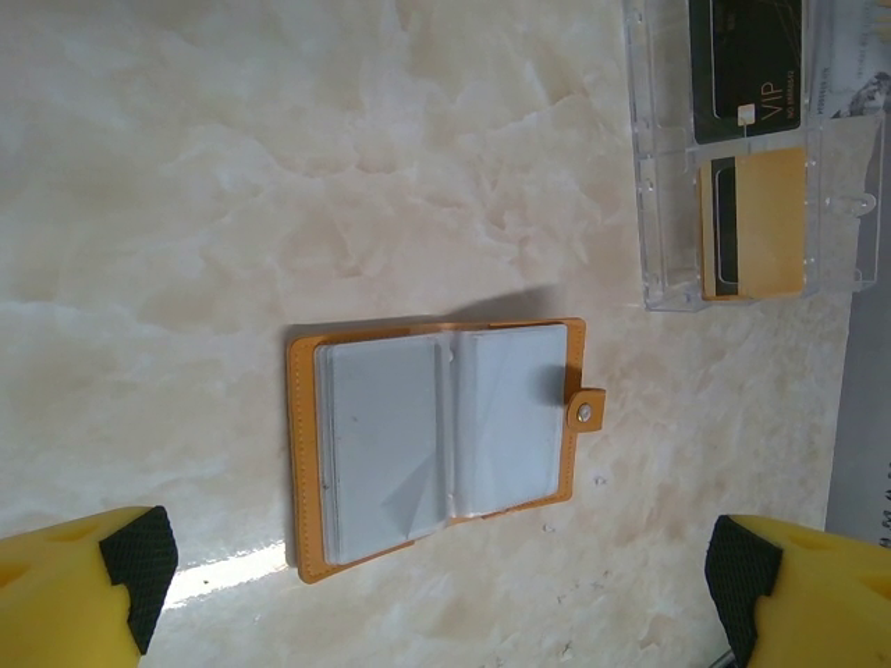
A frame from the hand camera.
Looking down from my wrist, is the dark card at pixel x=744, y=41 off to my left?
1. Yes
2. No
2. No
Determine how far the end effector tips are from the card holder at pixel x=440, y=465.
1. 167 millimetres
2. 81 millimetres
1. 167 millimetres
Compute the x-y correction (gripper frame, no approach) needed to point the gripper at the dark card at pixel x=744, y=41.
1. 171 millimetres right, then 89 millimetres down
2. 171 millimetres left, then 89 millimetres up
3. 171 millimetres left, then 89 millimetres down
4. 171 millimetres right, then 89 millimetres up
4. 171 millimetres right, then 89 millimetres up
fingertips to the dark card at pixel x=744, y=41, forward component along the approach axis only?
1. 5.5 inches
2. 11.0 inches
2. 11.0 inches
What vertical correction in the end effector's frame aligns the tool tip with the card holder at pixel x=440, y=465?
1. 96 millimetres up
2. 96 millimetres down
2. 96 millimetres down
